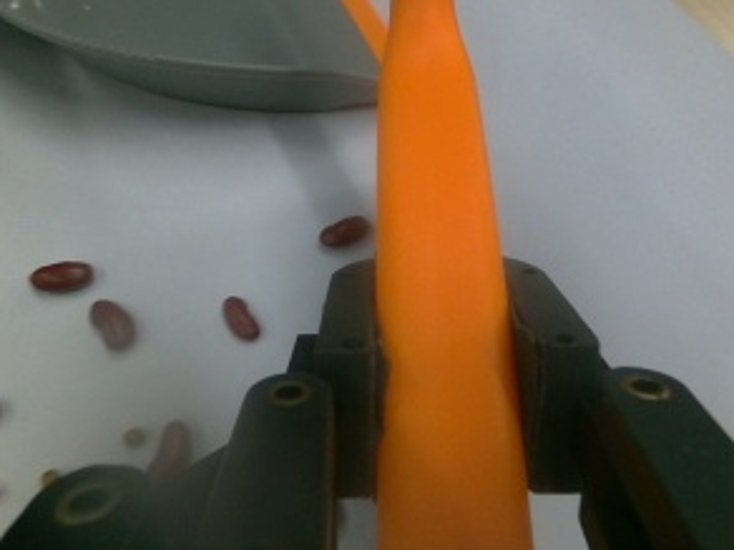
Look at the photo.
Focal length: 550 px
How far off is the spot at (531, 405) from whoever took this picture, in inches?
~2.9 in
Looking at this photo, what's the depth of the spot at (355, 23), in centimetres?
~23.0 cm
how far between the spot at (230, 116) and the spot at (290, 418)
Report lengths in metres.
~0.160 m
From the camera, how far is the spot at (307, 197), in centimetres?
~18.5 cm
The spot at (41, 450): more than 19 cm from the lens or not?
no
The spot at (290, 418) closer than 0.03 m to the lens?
no
